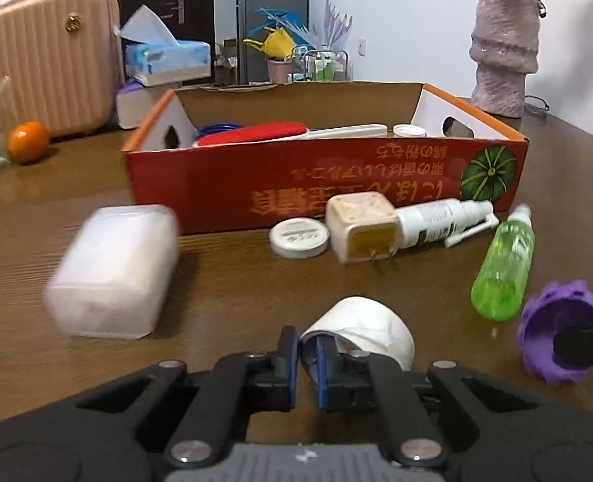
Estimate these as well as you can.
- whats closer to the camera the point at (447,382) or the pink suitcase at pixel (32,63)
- the point at (447,382)
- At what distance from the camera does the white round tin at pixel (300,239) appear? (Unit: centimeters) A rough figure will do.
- ~27 cm
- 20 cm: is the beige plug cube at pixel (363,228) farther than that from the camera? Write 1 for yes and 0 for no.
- 1
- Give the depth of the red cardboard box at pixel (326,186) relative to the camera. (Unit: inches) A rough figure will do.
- ~11 in
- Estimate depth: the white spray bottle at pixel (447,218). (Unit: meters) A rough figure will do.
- ~0.27 m
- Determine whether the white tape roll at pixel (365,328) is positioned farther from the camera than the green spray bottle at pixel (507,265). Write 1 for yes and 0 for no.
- 0
